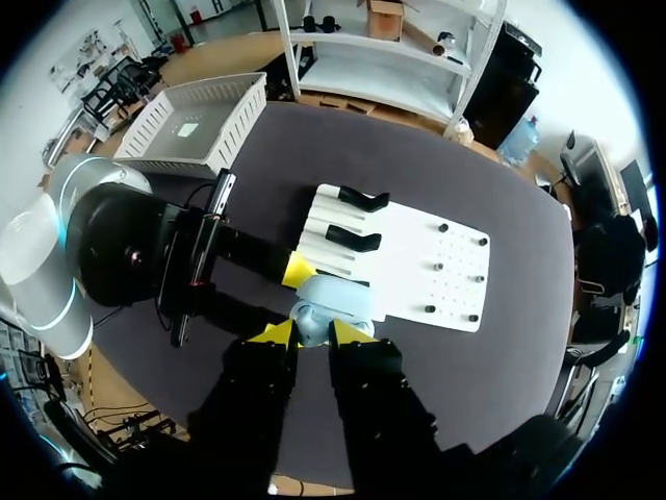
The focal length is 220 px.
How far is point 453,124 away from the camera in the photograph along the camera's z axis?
1116 mm

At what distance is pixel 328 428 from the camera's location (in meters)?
0.232

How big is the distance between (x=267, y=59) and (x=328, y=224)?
245.0 centimetres

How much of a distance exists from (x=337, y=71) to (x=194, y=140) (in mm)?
1457

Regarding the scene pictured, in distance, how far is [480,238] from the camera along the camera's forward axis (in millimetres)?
289

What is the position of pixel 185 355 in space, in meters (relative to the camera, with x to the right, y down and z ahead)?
(-0.209, 0.176, 0.263)

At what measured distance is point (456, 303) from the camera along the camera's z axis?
26.5 cm

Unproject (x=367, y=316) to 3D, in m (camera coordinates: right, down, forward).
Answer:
(0.024, 0.037, 0.106)

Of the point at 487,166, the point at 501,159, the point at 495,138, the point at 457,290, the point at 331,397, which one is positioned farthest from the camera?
the point at 501,159

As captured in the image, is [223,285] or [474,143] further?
[474,143]

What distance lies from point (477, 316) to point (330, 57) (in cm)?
199.9

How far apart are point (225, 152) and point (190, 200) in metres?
0.105

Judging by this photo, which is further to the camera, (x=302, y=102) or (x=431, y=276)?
(x=302, y=102)

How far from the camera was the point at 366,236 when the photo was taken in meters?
0.274

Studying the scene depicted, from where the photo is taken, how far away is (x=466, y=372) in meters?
0.238

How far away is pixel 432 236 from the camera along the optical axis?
0.294 m

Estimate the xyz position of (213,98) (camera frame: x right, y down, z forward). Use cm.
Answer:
(-25.6, -34.8, 40.1)

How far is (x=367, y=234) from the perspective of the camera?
0.300 meters

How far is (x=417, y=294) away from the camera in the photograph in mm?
273

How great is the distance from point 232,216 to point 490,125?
5.721 feet

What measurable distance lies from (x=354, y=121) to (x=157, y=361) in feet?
1.860

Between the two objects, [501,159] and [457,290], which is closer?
[457,290]

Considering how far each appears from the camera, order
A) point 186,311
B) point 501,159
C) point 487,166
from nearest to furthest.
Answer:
point 186,311 → point 487,166 → point 501,159
